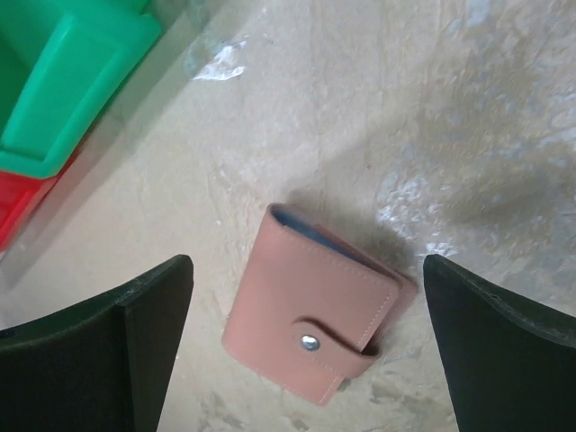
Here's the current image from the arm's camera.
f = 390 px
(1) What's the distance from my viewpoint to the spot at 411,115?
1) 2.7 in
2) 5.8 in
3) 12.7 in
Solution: 2)
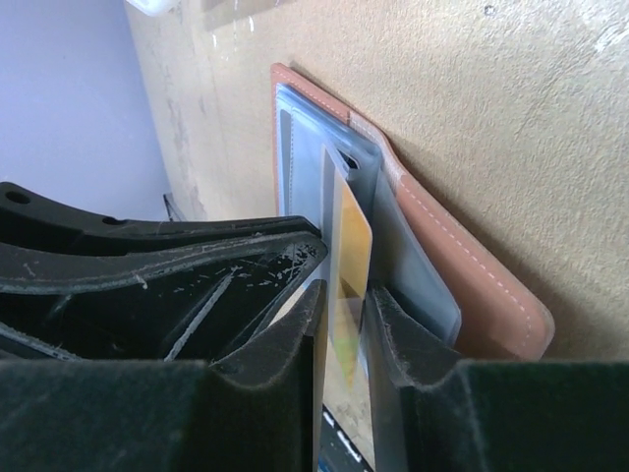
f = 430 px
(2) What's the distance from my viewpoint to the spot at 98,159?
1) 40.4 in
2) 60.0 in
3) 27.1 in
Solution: 3)
